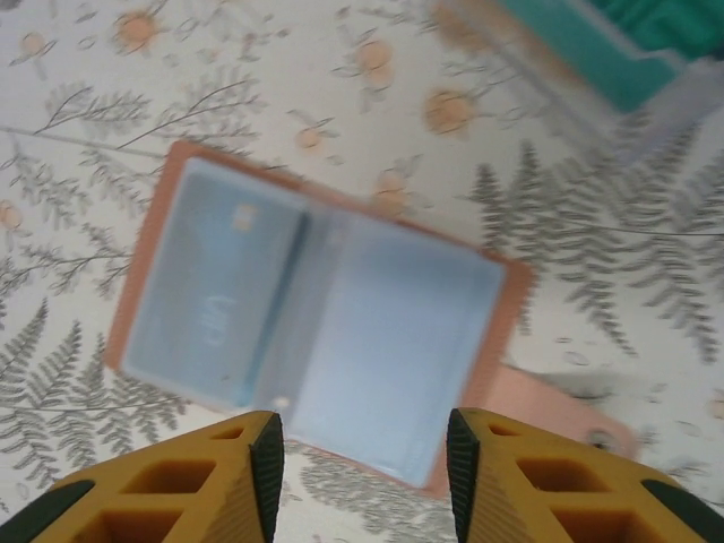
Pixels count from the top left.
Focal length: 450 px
**Question:** How far must the arm move sideways so the gripper is aligned with the open card holder at column 385, row 351? A rough figure will do. Don't use digits.
**Answer:** eight millimetres to the right

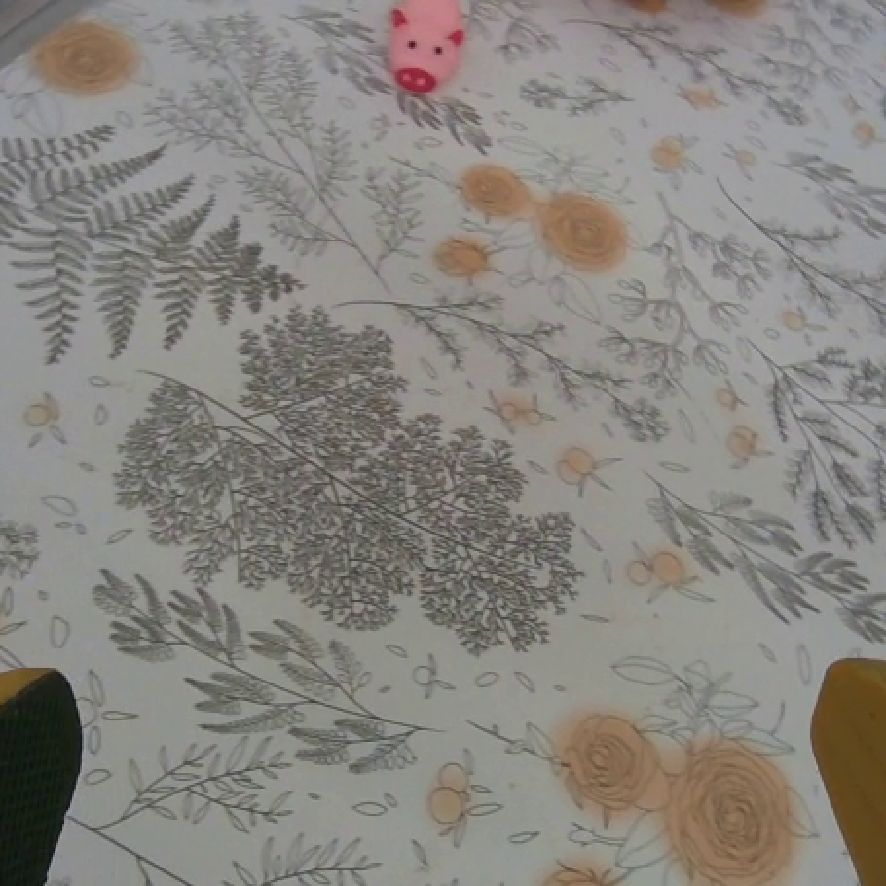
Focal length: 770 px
**Question:** How far must the arm move sideways so the gripper is aligned with the small pink pig at column 427, row 39? A rough figure will do. Don't use digits.
**Answer:** five millimetres to the left

